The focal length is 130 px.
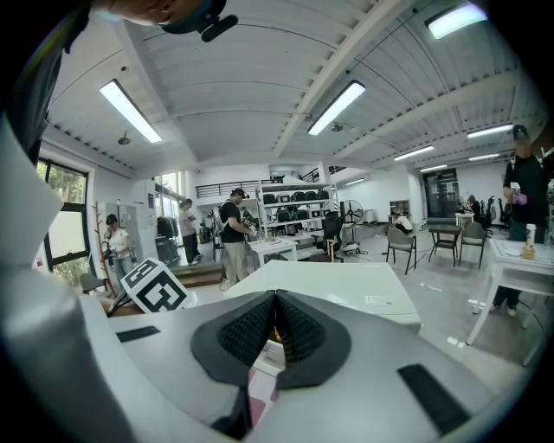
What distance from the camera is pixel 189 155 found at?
2.248m

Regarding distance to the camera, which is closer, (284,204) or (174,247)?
(284,204)

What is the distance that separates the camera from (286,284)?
1.047 feet

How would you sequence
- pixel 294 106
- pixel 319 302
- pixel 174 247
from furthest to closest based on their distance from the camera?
pixel 174 247
pixel 294 106
pixel 319 302

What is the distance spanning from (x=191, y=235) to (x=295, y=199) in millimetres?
2720

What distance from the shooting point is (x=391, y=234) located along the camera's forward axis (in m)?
1.788

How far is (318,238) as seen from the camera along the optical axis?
8.964 ft

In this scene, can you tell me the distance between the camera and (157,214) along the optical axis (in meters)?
3.304

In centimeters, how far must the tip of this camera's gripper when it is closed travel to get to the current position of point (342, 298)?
20.5

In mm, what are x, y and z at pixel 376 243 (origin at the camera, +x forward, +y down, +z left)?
(3435, 571, -3058)

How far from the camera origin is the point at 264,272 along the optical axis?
1.314ft

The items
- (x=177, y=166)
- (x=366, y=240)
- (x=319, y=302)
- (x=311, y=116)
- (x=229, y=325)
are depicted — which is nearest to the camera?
(x=229, y=325)

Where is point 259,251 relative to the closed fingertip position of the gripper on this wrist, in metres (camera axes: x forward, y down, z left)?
(1.566, 0.292, 0.229)

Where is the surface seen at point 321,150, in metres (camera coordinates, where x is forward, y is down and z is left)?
(3.277, -2.100, -1.253)

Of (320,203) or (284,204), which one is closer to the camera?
(284,204)

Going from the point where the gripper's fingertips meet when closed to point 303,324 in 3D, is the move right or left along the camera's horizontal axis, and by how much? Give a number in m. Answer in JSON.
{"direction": "right", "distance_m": 0.024}

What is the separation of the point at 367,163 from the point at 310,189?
9.157 feet

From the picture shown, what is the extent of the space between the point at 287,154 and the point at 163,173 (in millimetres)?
3178

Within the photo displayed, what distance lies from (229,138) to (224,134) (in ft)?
0.617

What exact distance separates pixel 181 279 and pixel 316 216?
3.337 m

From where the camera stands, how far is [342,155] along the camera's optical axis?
10.855 ft

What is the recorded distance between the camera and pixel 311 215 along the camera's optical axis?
9.907ft

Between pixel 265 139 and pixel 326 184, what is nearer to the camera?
pixel 265 139

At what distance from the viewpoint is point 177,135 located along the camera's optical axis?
1.497 m

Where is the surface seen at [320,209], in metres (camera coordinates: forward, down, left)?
(3.113, -0.379, -1.077)

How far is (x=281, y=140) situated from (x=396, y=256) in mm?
3624

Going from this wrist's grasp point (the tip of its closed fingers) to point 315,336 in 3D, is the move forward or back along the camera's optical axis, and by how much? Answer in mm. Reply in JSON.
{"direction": "back", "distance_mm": 48}
